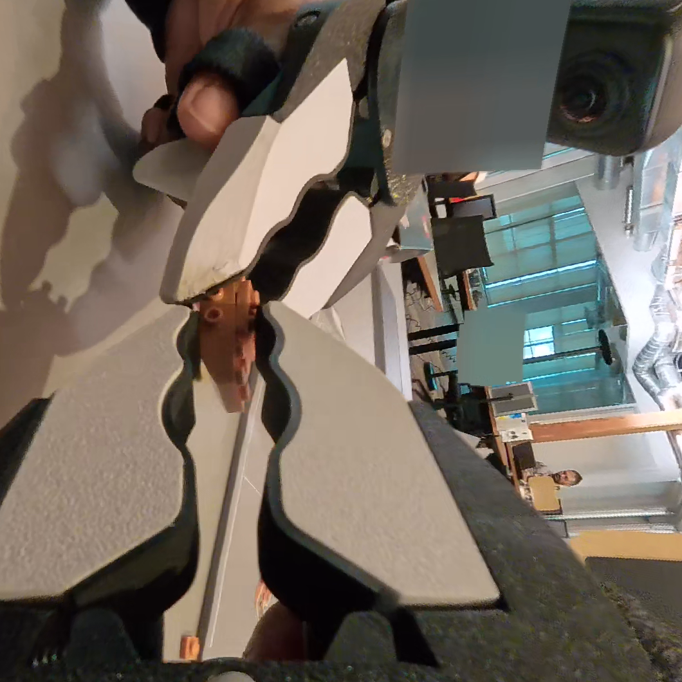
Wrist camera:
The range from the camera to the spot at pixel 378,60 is 18 centimetres.
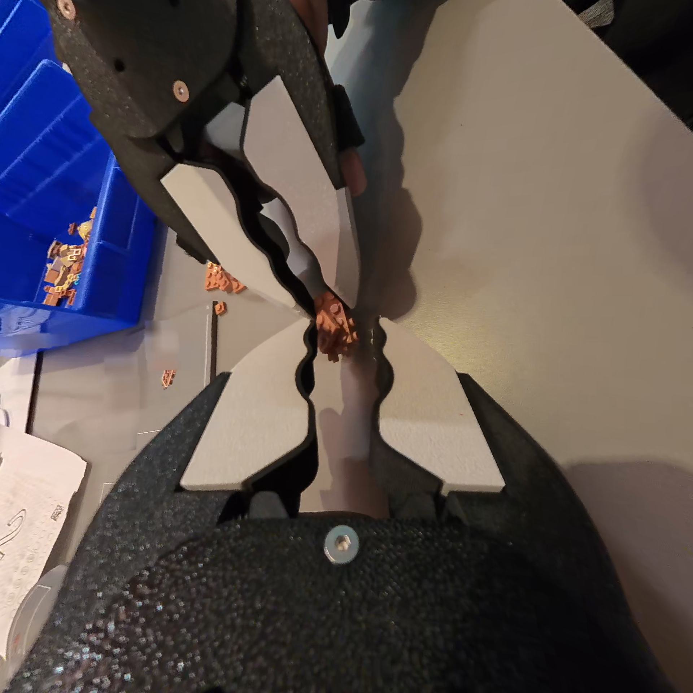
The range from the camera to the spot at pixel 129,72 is 10 centimetres.
